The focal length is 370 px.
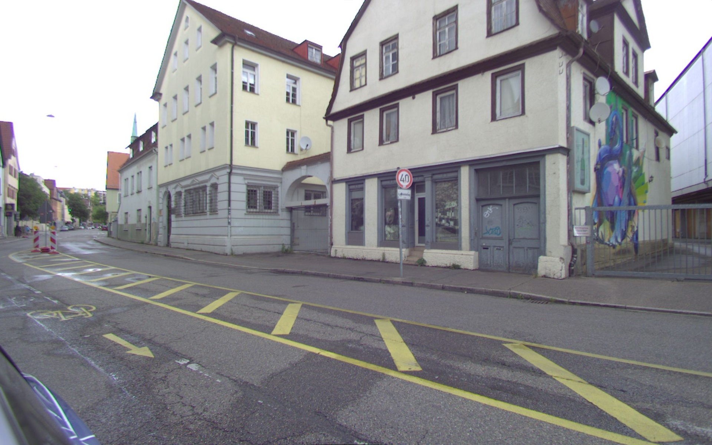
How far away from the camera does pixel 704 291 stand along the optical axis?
8177 millimetres

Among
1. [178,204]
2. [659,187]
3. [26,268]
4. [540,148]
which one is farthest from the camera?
[178,204]

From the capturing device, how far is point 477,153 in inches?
484

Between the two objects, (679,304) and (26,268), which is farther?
(26,268)

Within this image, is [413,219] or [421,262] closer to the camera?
[421,262]

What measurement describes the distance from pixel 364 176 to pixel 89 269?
11.0 m

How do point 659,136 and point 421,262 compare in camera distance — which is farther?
point 659,136

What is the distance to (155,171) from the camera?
28.3 metres

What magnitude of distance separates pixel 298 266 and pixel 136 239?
82.3 ft

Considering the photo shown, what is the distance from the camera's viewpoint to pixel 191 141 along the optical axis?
73.8ft

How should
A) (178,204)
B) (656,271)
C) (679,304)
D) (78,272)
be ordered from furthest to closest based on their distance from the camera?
(178,204) → (78,272) → (656,271) → (679,304)

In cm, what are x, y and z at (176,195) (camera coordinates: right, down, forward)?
(-1162, -167, 2471)

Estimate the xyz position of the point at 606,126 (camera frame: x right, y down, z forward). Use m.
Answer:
(9.21, -3.30, 13.30)

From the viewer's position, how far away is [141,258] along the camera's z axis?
61.9ft

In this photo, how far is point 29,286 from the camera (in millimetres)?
9702

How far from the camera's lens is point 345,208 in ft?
55.9

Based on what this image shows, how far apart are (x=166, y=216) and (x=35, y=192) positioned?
5670 cm

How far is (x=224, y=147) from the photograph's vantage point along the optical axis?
18925 millimetres

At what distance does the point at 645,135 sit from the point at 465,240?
454 inches

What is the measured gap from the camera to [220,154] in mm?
19350

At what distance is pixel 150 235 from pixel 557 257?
96.3ft

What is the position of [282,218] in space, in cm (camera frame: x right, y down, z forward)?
(-384, -17, 2098)

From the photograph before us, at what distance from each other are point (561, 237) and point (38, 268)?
17.8 meters
